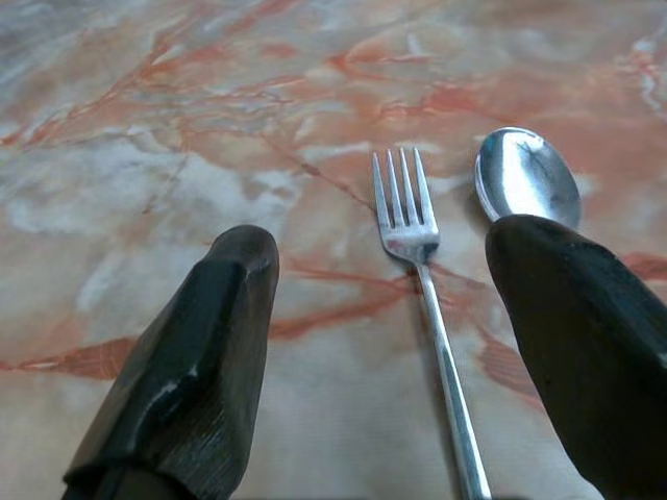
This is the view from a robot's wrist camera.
How far from the camera would you say the spot at pixel (548, 279) is, in mm? Answer: 76
Work out which of the fork at (428, 302) and the spot at pixel (451, 106) is closer to the camera. Answer: fork at (428, 302)
Camera distance of the spot at pixel (354, 25), in mm? Answer: 307
Tell me the depth offset from the spot at pixel (342, 186) to the spot at pixel (41, 121). (Unit: mm) Answer: 70
Please determine how far apart the fork at (428, 302) and the spot at pixel (548, 279) are. (Unit: mm) Answer: 80
What's the length of the vector from the spot at pixel (236, 166) to the spot at pixel (41, 121), in mm? Answer: 151
